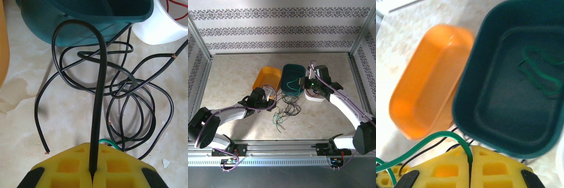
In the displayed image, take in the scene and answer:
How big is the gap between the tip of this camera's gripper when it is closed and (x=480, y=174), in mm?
33

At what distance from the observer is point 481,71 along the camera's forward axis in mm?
301

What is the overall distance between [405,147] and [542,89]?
0.34 meters

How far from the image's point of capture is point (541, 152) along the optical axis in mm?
180

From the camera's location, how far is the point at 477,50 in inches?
11.02

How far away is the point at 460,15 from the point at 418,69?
0.19 meters

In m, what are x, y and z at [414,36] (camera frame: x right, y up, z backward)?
(-0.184, 0.190, -0.508)

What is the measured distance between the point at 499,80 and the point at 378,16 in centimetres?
71.7

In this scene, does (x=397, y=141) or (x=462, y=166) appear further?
(x=397, y=141)

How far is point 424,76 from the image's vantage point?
1.313ft

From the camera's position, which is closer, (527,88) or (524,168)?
(524,168)

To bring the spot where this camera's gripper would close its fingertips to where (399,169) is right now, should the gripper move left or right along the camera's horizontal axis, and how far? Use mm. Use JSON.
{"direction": "left", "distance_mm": 108}

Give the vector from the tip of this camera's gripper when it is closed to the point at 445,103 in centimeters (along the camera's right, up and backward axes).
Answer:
(-4.3, 1.9, -18.0)

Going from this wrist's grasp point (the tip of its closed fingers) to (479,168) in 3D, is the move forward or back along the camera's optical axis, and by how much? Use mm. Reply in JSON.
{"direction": "back", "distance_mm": 27}

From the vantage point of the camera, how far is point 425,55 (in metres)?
0.38

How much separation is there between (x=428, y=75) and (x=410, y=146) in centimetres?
18.4

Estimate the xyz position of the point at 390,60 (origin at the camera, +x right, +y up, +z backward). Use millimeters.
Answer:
(-281, 117, -540)

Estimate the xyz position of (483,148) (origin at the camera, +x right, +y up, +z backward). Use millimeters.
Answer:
(7, -30, -84)

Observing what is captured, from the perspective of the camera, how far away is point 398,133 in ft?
1.35

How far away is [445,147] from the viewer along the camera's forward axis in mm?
325

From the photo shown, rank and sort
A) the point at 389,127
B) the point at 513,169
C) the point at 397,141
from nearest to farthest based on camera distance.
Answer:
the point at 513,169, the point at 397,141, the point at 389,127

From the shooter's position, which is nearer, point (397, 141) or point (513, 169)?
point (513, 169)

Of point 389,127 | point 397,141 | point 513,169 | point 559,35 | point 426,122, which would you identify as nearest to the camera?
point 513,169

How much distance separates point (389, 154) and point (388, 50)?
1.243 ft

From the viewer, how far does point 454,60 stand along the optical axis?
0.38 meters

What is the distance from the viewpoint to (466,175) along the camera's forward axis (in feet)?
0.20

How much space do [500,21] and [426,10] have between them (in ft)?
1.09
